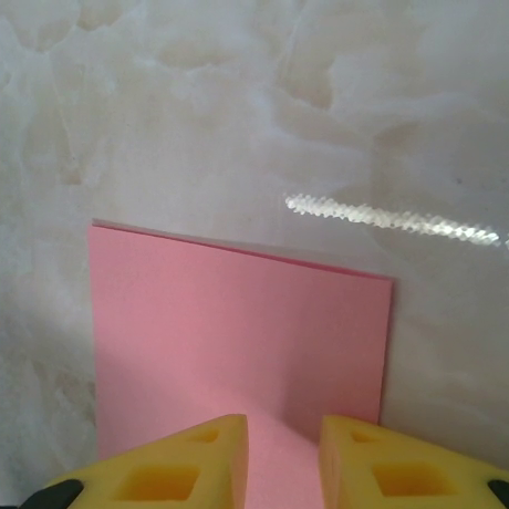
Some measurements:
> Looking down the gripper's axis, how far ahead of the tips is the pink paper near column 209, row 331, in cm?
2.3
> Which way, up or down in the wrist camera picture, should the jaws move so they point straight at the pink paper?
up
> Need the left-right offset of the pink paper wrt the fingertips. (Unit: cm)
left by 1.9
